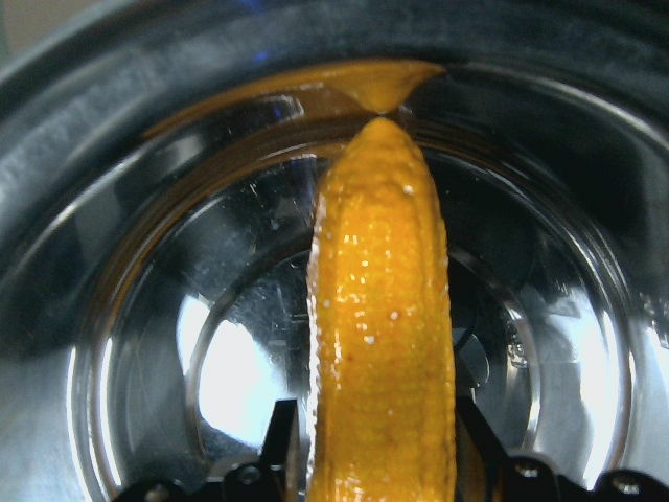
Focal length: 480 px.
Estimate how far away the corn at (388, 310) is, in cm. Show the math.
True size ≈ 4.1 cm
Opposite edges: (309, 310), (448, 310)
Size in pixels = 448 - 309 = 139 px
Distance = focal length · true size / size in pixels = 480 · 4.1 / 139 = 14.2 cm
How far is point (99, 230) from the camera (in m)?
0.140
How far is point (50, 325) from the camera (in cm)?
14.4
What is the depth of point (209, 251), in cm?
17.4
